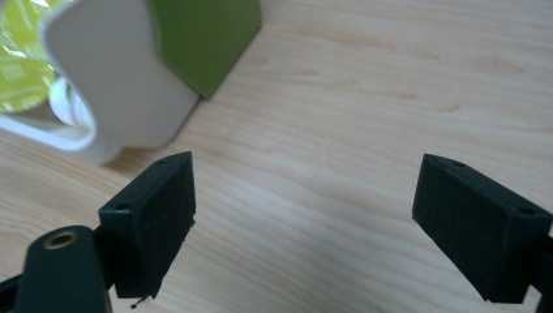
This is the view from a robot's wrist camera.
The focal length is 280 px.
1. Where in the image can you see the white box?
<118, 84>
2. Would the spot at pixel <509, 271> be farther from the viewpoint than the spot at pixel <294, 155>?
nope
3. I'd like the distance from the camera to the spot at pixel <438, 129>. Give it in inches. A rough figure will do. Just the number.
8
